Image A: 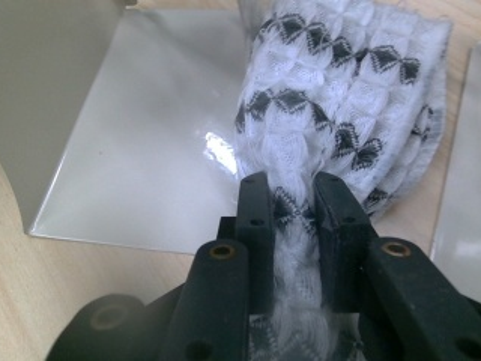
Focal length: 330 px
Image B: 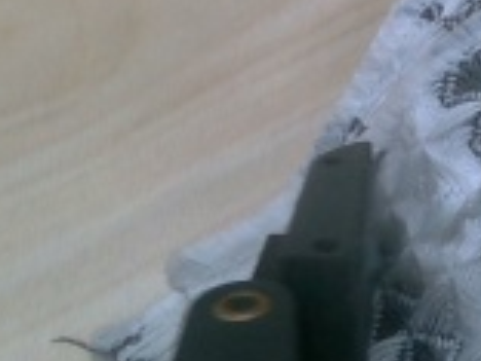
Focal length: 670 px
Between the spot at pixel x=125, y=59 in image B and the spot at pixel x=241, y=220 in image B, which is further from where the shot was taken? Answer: the spot at pixel x=125, y=59 in image B
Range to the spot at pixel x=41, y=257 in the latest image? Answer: about 5.2 inches
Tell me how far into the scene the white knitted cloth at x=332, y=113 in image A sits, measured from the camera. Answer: about 3.8 inches
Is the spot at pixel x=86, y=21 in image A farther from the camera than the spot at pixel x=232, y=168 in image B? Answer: yes
